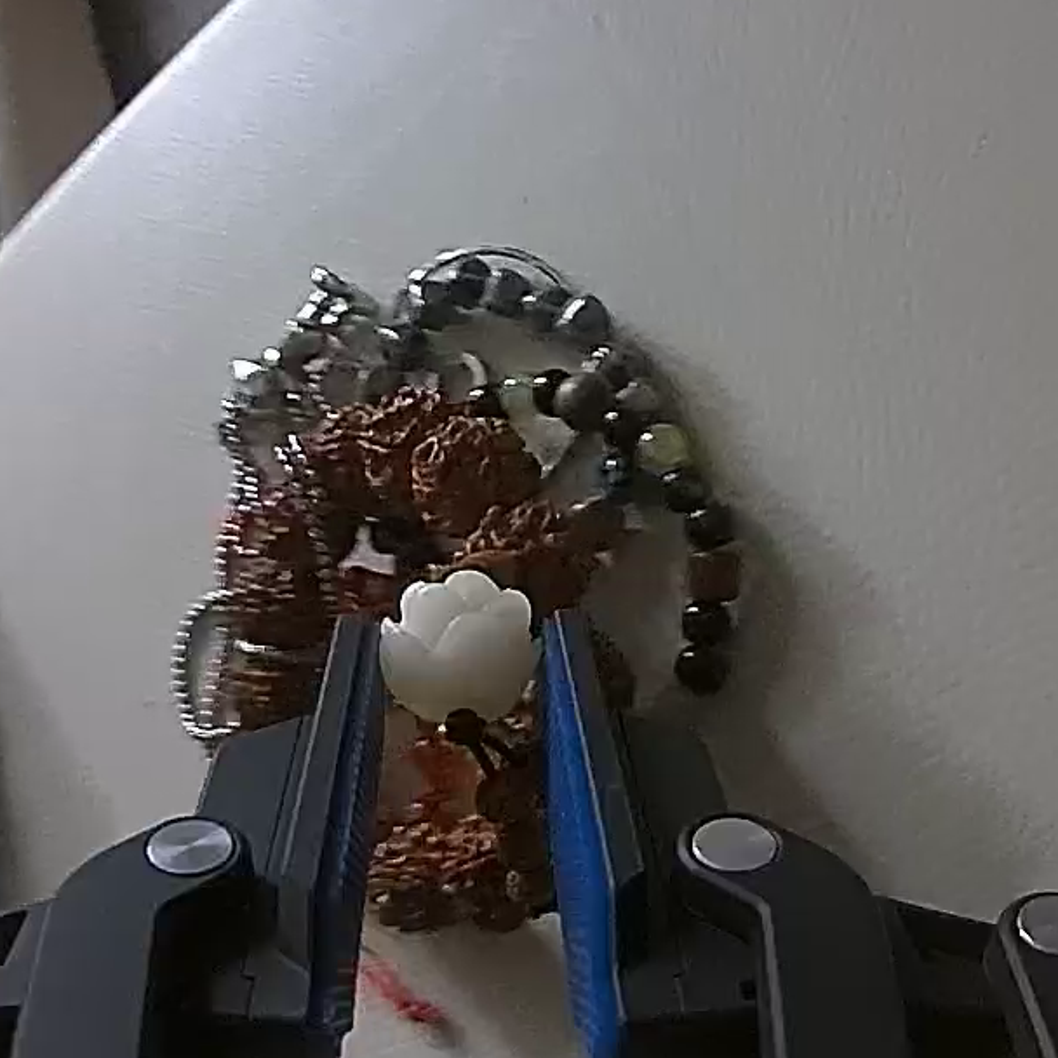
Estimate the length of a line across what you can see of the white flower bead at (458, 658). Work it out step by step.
True span: about 1.9 cm
Edges: (454, 572), (462, 711)
Apparent span = sqrt((462 - 454)^2 + (711 - 572)^2) = 139 px
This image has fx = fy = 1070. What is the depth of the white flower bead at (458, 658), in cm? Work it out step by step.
Depth = focal length * true span / apparent span = 1070 * 1.9 / 139 = 14.6 cm
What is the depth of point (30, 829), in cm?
24.4
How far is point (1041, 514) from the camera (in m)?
0.136
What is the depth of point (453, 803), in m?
0.164
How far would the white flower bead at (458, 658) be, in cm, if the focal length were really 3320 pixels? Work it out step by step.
Depth = focal length * true span / apparent span = 3320 * 1.9 / 139 = 45.4 cm
